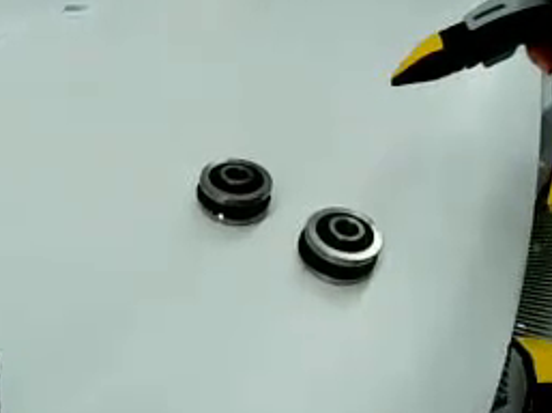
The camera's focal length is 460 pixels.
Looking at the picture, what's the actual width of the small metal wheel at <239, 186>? 4.2 centimeters
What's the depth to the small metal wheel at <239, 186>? 25.5 centimeters
